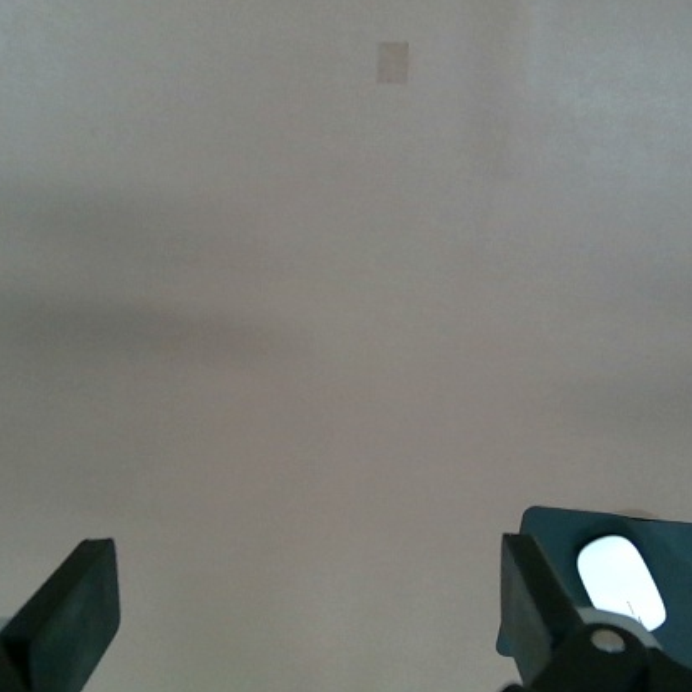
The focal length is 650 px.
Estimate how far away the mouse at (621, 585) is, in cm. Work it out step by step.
True span ≈ 5.8 cm
Edge pixels: (590, 601), (649, 572)
Span in the image = √((649 - 590)² + (601 - 572)²) = 66 px
Distance from the camera = focal length · true span / span in the image = 650 · 5.8 / 66 = 57.1 cm
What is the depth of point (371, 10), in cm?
47.7
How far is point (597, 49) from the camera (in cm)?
48.4
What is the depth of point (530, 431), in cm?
56.4
